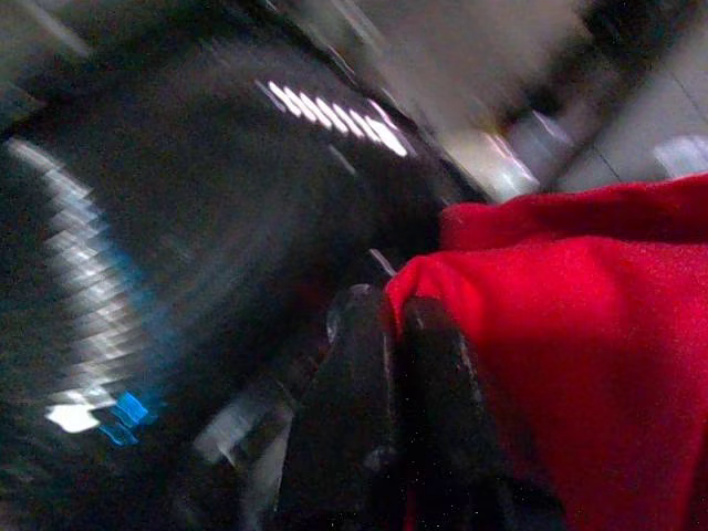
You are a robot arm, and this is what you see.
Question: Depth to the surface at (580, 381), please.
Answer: 0.083 meters

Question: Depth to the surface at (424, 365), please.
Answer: 0.072 meters

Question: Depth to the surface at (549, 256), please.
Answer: 0.098 meters

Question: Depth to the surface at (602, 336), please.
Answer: 0.084 meters

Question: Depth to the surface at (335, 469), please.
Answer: 0.057 meters

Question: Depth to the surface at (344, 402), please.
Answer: 0.064 meters

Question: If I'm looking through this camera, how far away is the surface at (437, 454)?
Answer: 0.061 meters

